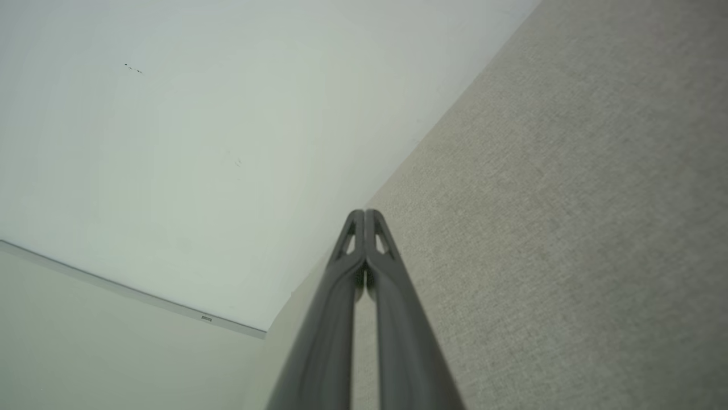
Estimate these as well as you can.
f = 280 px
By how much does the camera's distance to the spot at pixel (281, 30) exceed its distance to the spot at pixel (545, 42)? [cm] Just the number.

22.9

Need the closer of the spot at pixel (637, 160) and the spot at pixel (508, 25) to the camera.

spot at pixel (637, 160)

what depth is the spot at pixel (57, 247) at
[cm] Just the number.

84.6

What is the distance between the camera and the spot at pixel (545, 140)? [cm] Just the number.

20.5

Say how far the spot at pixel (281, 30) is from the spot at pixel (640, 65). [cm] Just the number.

50.5

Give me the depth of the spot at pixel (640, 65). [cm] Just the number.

16.6

